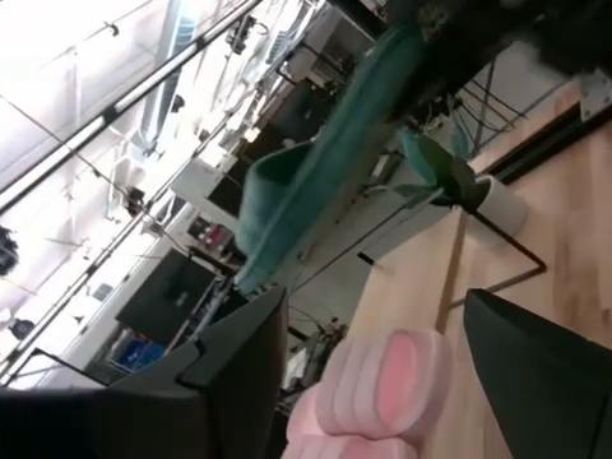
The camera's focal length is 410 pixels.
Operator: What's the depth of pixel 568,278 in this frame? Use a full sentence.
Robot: Pixel 568,278 sits 47.0 centimetres from the camera.
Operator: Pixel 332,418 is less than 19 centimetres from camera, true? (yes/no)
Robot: No
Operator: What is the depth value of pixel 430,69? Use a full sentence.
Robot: Pixel 430,69 lies at roughly 25.6 centimetres from the camera.
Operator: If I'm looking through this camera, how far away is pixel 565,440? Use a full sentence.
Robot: The camera is separated from pixel 565,440 by 6.2 centimetres.
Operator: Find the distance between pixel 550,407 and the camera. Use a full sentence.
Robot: The distance between the lens and pixel 550,407 is 6.6 centimetres.
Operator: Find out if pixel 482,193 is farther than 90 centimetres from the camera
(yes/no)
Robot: No
